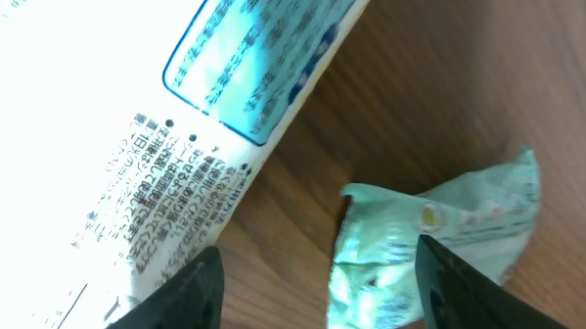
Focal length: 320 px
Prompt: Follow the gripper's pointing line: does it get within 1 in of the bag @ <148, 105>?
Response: no

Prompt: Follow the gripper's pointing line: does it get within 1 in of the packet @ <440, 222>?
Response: no

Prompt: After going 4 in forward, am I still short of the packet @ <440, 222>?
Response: no

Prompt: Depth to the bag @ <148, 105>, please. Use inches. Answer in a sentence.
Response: That's 3 in.

